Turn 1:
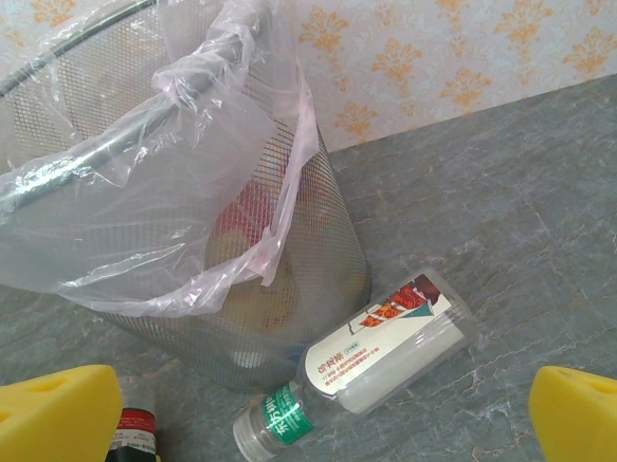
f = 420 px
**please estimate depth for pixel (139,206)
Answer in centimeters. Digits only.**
18.9

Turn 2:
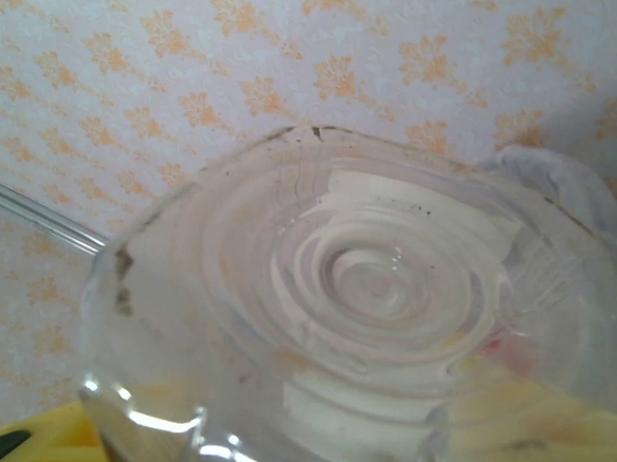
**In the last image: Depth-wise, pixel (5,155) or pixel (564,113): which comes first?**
pixel (564,113)

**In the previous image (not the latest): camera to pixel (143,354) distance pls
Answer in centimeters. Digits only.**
47.7

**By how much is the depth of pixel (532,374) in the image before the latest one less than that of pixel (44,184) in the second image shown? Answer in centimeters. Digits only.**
43.4

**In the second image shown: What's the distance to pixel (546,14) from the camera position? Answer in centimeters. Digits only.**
33.9

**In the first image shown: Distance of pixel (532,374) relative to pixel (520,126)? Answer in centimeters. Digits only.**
30.2

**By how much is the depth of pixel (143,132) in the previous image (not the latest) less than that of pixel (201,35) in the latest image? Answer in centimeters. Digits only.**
27.5

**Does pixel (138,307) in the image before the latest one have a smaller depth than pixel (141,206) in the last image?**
yes

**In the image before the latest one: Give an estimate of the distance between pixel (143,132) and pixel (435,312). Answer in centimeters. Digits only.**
22.7

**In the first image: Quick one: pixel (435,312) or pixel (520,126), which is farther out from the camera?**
pixel (520,126)

